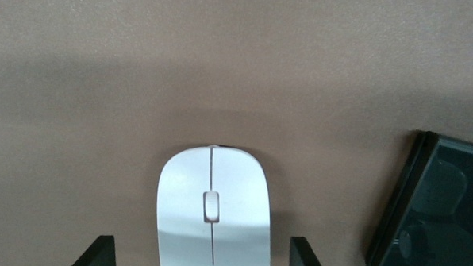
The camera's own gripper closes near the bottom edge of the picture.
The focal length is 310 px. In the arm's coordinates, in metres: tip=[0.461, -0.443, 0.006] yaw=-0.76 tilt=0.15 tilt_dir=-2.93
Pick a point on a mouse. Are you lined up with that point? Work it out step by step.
Mouse: pixel (213, 242)
Where the gripper would land: (202, 254)
Error right in the picture ≈ 0.007 m
Error up in the picture ≈ 0.014 m
Picture right, in the arm's axes = (cos(yaw), sin(yaw)) = (cos(-0.76), sin(-0.76)) = (0.725, -0.689)
Picture up, in the arm's axes = (-sin(yaw), cos(yaw)) = (0.689, 0.725)
Move = error right × picture right + error up × picture up = 0.007 × (0.725, -0.689) + 0.014 × (0.689, 0.725) = (0.015, 0.005) m
Goal = tip + move = (0.461, -0.443) + (0.015, 0.005) = (0.476, -0.438) m
Distance to move = √(0.015² + 0.005²) = 0.016 m
Lined up (within 0.02 m)? 0.016 < 0.02, so yes
